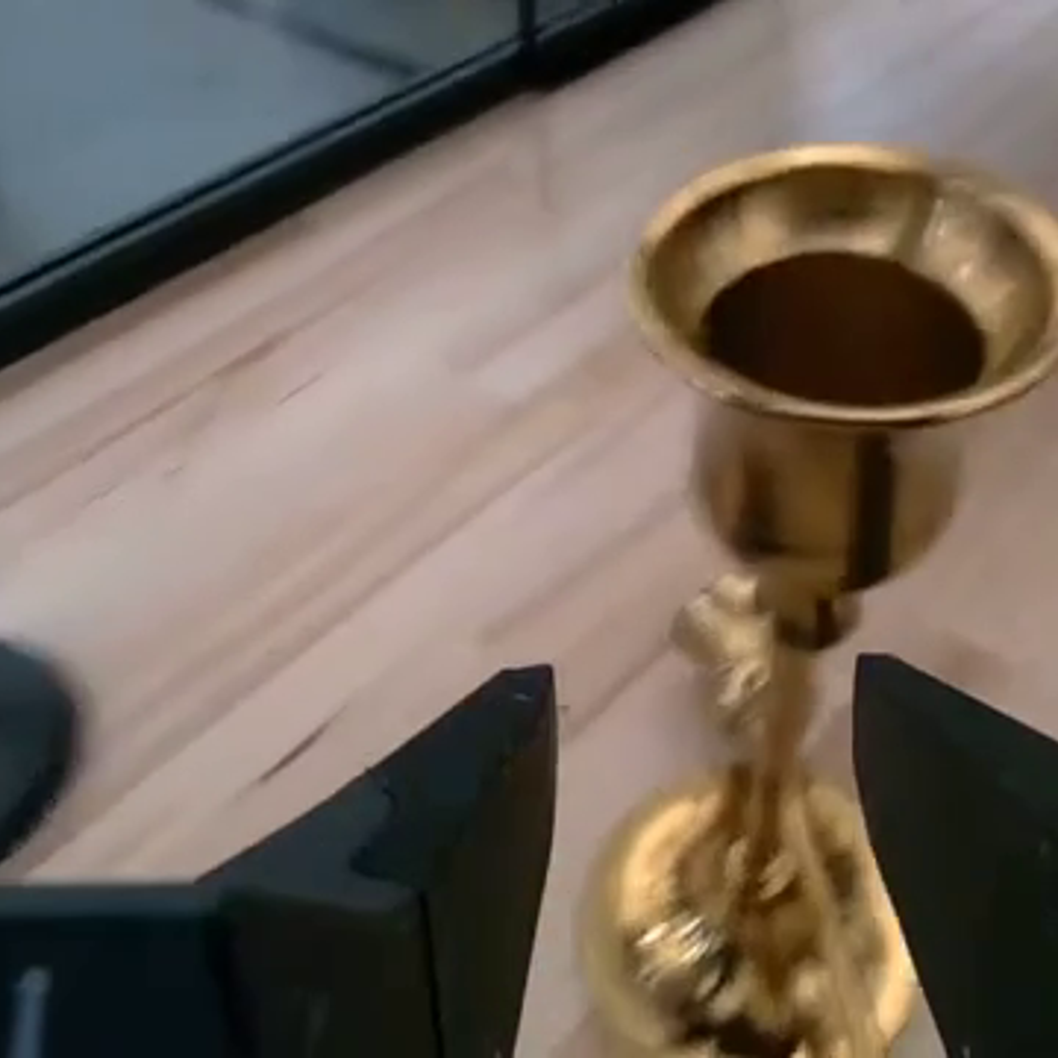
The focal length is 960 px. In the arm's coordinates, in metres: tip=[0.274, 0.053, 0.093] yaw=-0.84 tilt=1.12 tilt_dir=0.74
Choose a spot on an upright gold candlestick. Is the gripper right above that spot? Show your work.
Upright gold candlestick: pixel (844, 324)
Going straight down, the gripper lands at: (713, 704)
Offset right in the picture ≈ 0.009 m
Offset up in the picture ≈ 0.005 m
Picture right, in the arm's axes = (cos(yaw), sin(yaw)) = (cos(-0.84), sin(-0.84)) = (0.667, -0.745)
Picture up, in the arm's axes = (-sin(yaw), cos(yaw)) = (0.745, 0.667)
Move = offset right × picture right + offset up × picture up = 0.009 × (0.667, -0.745) + 0.005 × (0.745, 0.667) = (0.010, -0.003) m
Goal = tip + move = (0.274, 0.053) + (0.010, -0.003) = (0.284, 0.050) m
Distance to move = √(0.010² + (-0.003)²) = 0.010 m
Lined up (within 0.02 m)? 0.010 < 0.02, so yes
